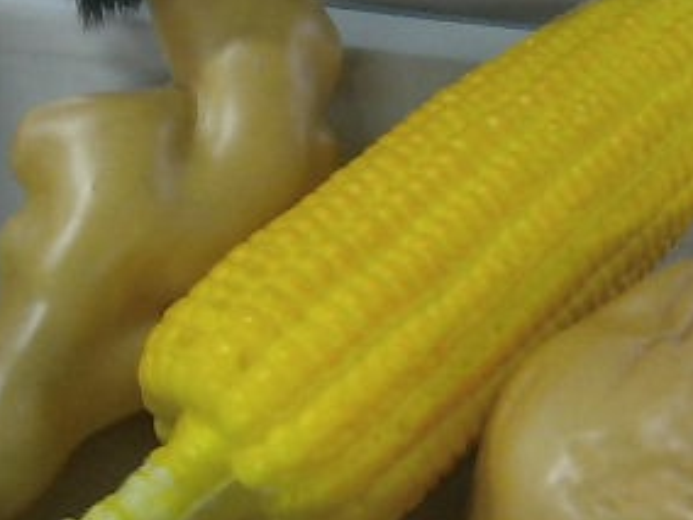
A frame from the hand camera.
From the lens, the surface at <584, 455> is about 6.3 in away.
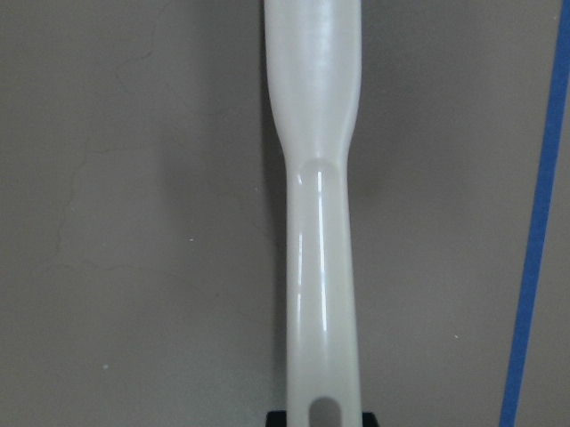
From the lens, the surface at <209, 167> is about 9.4 in away.
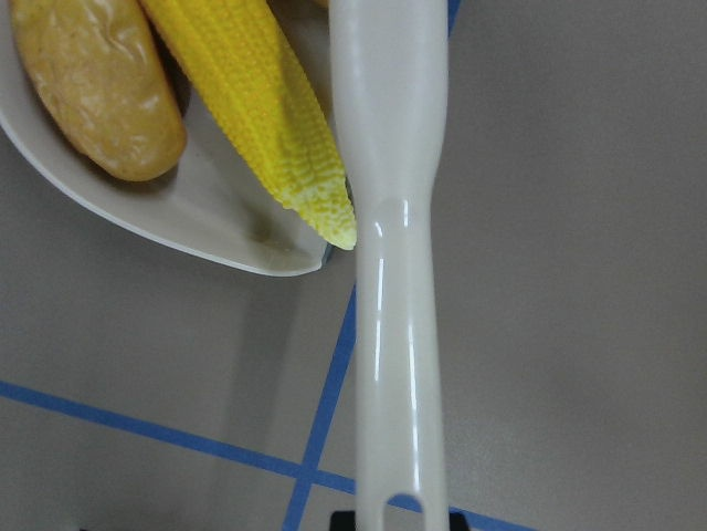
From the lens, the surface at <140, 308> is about 11.5 in away.
